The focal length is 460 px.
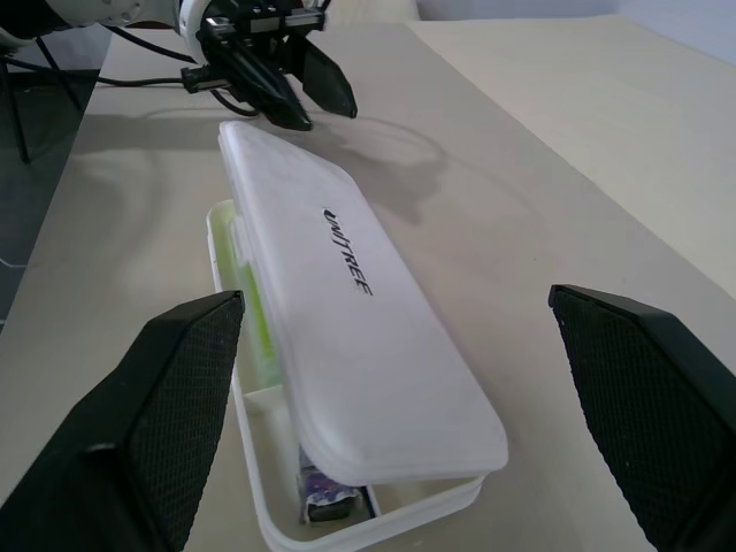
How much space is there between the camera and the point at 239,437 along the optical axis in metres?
0.202

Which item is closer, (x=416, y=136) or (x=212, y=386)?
(x=212, y=386)

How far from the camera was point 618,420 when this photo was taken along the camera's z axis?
0.077m

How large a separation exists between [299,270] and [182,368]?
0.387ft

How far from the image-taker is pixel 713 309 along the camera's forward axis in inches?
10.43

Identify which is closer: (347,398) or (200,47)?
(347,398)

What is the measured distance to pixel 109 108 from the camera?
429 millimetres

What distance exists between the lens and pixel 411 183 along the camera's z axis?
1.181 ft

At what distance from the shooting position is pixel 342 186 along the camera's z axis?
0.273m

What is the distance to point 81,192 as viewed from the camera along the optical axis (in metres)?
0.334

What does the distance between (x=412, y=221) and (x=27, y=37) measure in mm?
298

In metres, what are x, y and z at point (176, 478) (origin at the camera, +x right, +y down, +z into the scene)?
(-0.027, 0.030, 0.065)

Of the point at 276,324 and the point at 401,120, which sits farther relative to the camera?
the point at 401,120

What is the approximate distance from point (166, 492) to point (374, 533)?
0.404 ft

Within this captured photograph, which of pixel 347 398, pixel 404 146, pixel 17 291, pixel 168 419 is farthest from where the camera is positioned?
pixel 404 146

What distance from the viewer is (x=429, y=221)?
12.73 inches

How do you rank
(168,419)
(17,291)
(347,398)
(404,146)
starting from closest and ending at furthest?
(168,419)
(347,398)
(17,291)
(404,146)

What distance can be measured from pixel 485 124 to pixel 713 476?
1.410 feet

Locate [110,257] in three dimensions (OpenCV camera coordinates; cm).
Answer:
(-15.8, -1.1, 28.6)

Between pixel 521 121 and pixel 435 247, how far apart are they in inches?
9.21

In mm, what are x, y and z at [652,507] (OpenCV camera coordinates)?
(44, 35, 68)

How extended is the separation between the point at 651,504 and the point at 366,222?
0.667 ft

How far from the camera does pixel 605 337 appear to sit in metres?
0.081
